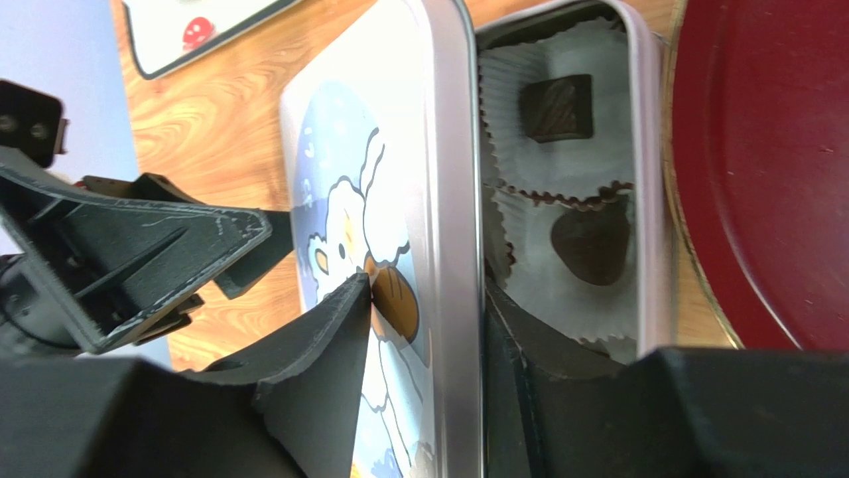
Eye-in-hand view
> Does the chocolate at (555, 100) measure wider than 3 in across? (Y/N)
N
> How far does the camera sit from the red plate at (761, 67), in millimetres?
The camera is 148 mm from the red plate at (761, 67).
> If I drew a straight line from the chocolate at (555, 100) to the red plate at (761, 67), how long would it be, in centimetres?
7.3 cm or so.
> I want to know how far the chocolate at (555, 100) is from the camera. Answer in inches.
The camera is 7.5 in from the chocolate at (555, 100).
